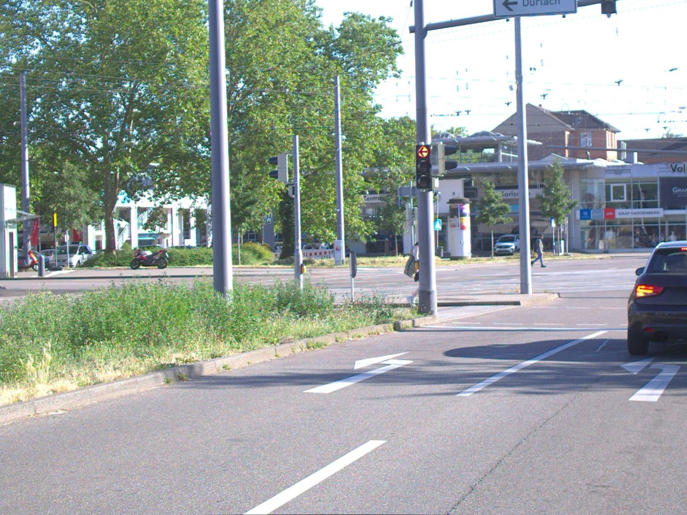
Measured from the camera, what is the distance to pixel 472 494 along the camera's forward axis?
867 cm

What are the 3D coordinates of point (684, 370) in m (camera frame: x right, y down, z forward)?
(3.77, 1.24, 16.33)

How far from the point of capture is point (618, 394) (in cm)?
1402

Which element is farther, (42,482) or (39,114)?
(39,114)

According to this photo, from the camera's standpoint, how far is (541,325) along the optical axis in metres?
24.3

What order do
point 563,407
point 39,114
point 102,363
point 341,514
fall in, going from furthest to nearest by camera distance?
point 39,114 → point 102,363 → point 563,407 → point 341,514

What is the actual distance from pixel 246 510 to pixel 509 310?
20532 millimetres

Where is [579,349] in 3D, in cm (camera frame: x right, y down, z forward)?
(307, 118, 1921)

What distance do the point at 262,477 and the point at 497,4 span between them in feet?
62.0

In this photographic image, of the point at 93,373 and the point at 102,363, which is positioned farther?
the point at 102,363

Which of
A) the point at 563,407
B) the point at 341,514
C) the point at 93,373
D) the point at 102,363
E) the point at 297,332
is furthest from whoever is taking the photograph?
the point at 297,332

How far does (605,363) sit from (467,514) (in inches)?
372

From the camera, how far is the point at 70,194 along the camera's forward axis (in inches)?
3136

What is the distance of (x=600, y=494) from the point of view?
8.60 metres

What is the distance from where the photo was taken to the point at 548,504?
835cm

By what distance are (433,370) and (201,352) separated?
2.69 metres

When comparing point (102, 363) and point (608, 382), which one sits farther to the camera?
point (102, 363)

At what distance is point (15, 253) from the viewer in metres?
66.5

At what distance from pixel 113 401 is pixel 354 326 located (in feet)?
28.1

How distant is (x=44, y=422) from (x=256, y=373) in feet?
14.1

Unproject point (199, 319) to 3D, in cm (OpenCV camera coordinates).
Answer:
(-201, 86, 2045)

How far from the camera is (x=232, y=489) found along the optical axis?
8744 mm

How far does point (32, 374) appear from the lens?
14141mm
